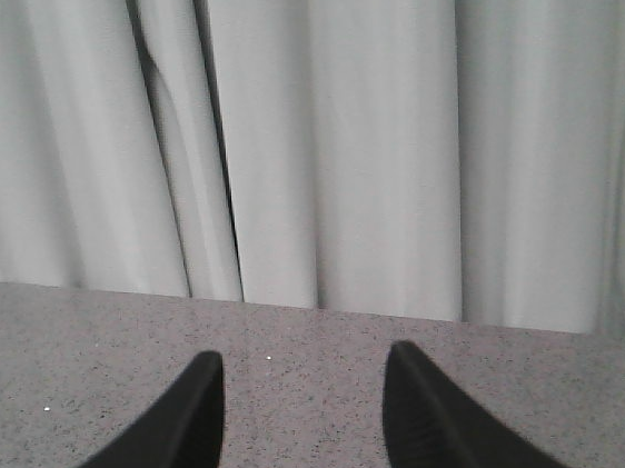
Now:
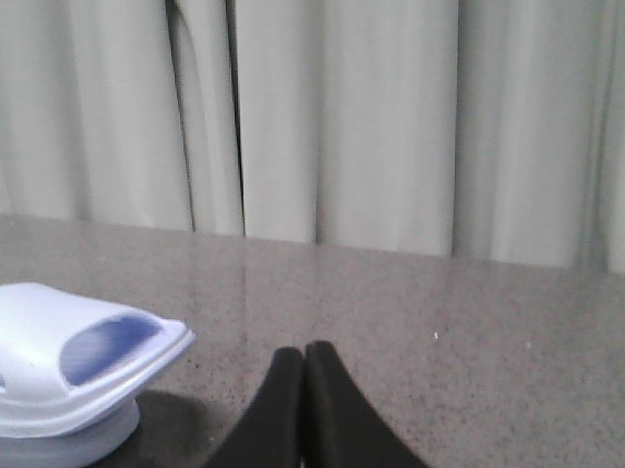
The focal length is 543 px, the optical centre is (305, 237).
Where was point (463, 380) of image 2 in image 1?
out of view
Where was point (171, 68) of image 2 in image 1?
[154, 132]
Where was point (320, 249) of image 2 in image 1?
[324, 314]
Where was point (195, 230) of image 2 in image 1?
[191, 296]
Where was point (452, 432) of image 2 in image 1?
out of view
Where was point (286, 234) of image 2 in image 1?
[286, 298]
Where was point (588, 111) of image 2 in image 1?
[604, 171]
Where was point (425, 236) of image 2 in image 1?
[433, 300]
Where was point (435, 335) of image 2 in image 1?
hidden
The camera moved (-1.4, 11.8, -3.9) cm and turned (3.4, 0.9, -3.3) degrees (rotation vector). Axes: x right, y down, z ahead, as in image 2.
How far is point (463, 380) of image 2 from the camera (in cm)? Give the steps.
In image 1: out of view, so can't triangulate
Estimated depth ≈ 40.1 cm
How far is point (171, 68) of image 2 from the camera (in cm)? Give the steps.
In image 1: (154, 132)
Lens distortion: small
With the camera's turn undone = (154, 132) rotated by (-3.4, -0.9, 3.3) degrees = (152, 156)
Shift in y = 156 - 68 = 88 px
Pixels from centre = 156 - 237 = -81 px
Depth = (focal length · move down - pixels from centre · move ahead) / shift = (543 · 11.8 - (-81) · (-3.9)) / 88 = (6407.4 - 315.9) / 88 = 6091.5 / 88 = 69.2 cm
